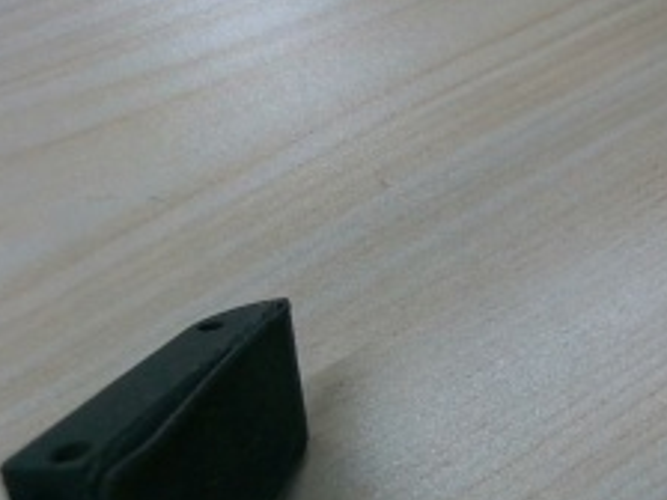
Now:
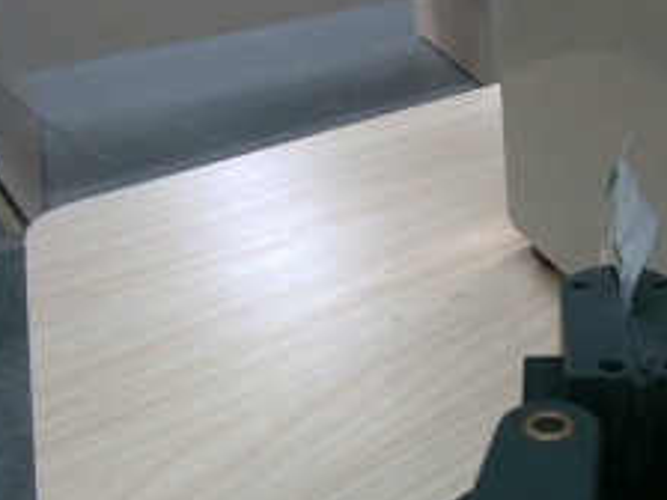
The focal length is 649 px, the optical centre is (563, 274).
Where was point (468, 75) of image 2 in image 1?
out of view
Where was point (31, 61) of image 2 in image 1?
out of view
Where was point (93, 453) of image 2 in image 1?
out of view
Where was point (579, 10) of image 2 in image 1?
out of view
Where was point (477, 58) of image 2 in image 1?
out of view
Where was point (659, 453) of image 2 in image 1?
moved
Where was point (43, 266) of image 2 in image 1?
out of view
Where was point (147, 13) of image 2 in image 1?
out of view
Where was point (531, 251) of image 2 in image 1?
out of view
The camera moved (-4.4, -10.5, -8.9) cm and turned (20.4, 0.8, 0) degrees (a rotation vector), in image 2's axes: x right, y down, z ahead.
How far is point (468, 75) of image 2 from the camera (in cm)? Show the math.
Match in image 1: out of view, so can't triangulate
Depth ≈ 191.6 cm
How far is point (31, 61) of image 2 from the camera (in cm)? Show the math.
Match in image 1: out of view, so can't triangulate
Depth ≈ 122.4 cm
